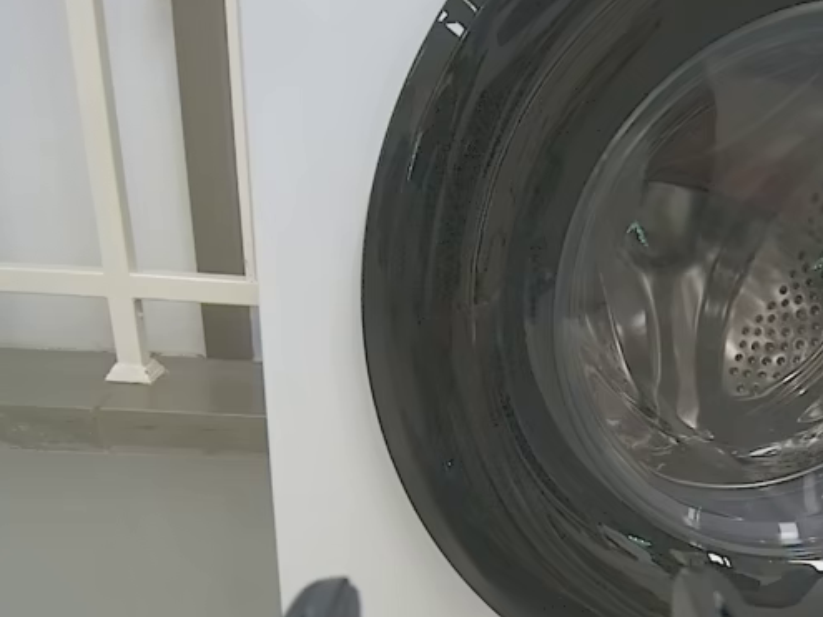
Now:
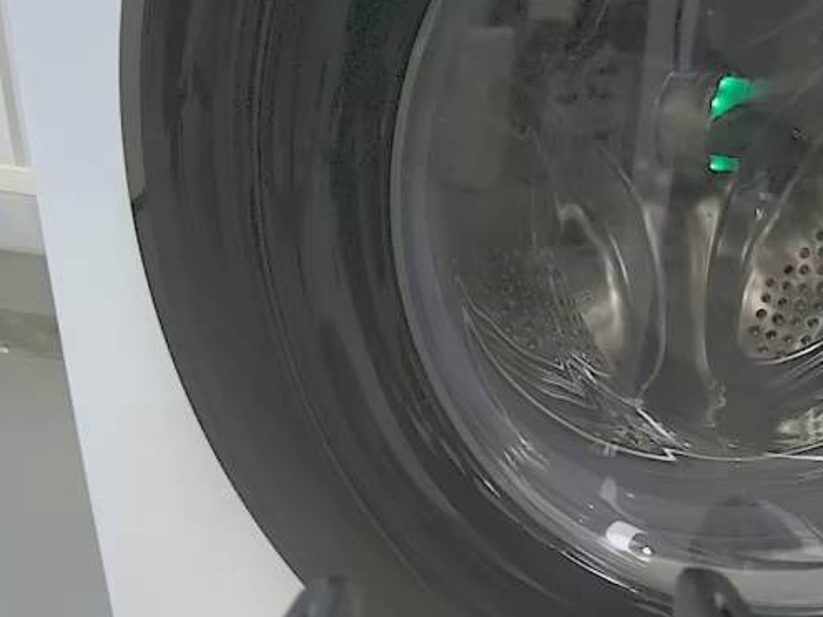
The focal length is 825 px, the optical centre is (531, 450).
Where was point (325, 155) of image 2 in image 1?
[513, 274]
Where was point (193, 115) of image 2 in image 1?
[429, 254]
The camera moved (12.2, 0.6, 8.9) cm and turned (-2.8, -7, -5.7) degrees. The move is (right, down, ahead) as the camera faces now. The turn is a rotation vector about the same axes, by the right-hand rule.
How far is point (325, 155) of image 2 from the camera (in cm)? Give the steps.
Match in image 1: (513, 274)
Lens distortion: small
With the camera's turn undone = (513, 274) rotated by (2.8, 7, 5.7) degrees = (634, 234)
Shift in x = 634 - 325 = 309 px
Pixels from centre = 634 - 531 = 103 px
Depth = (focal length * move right - pixels from centre * move ahead) / shift = (825 * 12.2 - 103 * 8.9) / 309 = (10065 - 916.7) / 309 = 9148.3 / 309 = 29.6 cm
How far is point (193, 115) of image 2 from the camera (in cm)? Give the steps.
Match in image 1: (429, 254)
Lens distortion: small
With the camera's turn undone = (429, 254) rotated by (2.8, 7, 5.7) degrees = (552, 208)
Shift in x = 552 - 193 = 359 px
Pixels from centre = 552 - 531 = 21 px
Depth = (focal length * move right - pixels from centre * move ahead) / shift = (825 * 12.2 - 21 * 8.9) / 359 = (10065 - 186.9) / 359 = 9878.1 / 359 = 27.5 cm
